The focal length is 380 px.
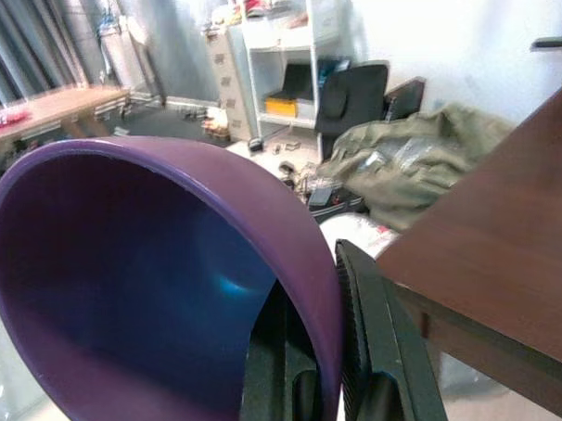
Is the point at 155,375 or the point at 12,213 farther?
the point at 155,375

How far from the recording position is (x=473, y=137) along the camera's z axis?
41.33 inches

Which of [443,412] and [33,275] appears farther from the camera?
[33,275]

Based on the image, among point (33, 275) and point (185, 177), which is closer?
point (185, 177)

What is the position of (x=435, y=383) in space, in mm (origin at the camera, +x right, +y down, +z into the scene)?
(26, 30, 64)

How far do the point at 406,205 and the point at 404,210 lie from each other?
2.7cm

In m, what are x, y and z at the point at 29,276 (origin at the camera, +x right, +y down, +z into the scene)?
(-0.064, 0.017, 0.094)

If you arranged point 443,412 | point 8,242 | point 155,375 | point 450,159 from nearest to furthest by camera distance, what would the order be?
point 443,412, point 8,242, point 155,375, point 450,159

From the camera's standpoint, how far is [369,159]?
42.89 inches

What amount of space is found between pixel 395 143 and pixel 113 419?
3.954 ft

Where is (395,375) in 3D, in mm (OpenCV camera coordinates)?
(20, 28, 64)

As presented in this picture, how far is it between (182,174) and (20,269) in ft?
0.19

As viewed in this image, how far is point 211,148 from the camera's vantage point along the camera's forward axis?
82 mm

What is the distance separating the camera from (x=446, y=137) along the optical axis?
3.724ft

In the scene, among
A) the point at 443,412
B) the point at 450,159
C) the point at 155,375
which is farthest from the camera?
the point at 450,159

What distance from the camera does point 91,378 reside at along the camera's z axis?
0.11 metres

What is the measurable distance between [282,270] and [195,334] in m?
0.09

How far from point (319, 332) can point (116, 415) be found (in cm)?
7.6

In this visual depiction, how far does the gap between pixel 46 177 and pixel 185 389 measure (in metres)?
0.08

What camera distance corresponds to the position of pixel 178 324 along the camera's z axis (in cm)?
13.4

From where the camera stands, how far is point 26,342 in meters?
0.10

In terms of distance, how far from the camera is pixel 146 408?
11.2 centimetres

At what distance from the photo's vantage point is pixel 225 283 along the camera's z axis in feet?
0.47
